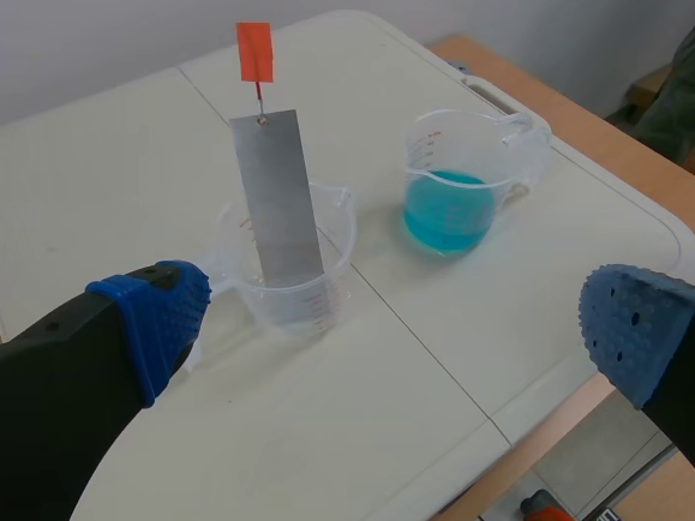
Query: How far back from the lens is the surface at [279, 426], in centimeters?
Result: Roughly 31.4 cm from the viewpoint.
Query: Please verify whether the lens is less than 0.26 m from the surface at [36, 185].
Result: No.
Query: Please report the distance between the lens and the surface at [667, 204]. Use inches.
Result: That's 29.3 in.
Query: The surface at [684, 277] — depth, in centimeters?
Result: About 38.4 cm.
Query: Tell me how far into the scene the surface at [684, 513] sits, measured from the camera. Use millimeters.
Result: It's 468 mm away.
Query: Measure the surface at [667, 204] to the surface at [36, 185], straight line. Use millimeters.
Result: About 860 mm apart.
